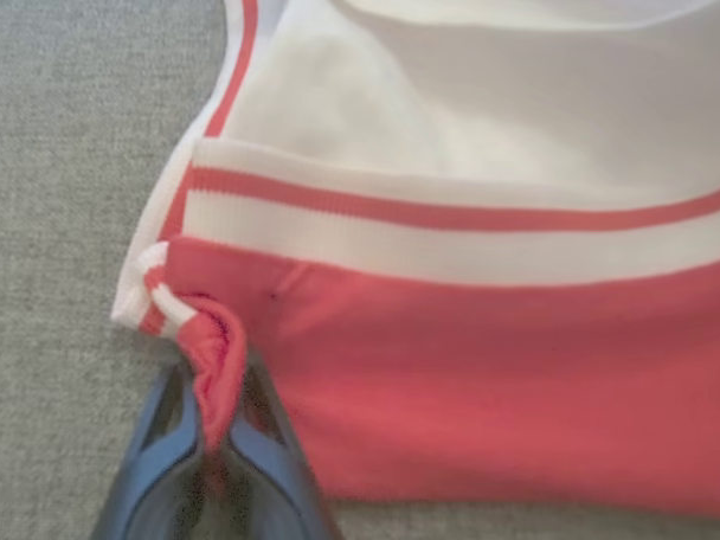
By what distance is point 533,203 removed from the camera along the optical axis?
0.346ft

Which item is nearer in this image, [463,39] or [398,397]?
[398,397]

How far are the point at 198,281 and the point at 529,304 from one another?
5.2 cm

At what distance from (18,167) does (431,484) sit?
0.094 metres

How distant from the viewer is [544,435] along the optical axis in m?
0.096

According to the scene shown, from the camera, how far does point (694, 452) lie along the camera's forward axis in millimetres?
99

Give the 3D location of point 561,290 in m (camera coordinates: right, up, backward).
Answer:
(0.030, -0.003, -0.100)

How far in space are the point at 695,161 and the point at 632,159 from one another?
1.0 centimetres

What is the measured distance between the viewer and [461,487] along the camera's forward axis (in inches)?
3.60

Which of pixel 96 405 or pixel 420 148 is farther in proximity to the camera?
pixel 420 148

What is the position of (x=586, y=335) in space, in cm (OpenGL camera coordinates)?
(3.4, -1.0, -10.1)

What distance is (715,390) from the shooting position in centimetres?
10.4

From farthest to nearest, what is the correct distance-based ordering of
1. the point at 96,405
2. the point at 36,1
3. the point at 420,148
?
the point at 36,1 → the point at 420,148 → the point at 96,405

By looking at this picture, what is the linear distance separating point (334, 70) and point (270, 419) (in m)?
0.063

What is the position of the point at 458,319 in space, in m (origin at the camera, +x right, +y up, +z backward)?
(0.015, -0.008, -0.097)

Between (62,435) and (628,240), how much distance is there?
0.315ft

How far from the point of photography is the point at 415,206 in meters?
0.099

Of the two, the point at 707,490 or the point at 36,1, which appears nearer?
the point at 707,490

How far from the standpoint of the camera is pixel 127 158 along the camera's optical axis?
0.355ft

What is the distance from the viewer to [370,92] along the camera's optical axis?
10.7 cm

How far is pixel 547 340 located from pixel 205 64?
0.288 feet

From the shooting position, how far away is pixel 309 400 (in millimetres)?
91

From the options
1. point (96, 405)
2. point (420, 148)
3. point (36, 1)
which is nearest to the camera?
point (96, 405)
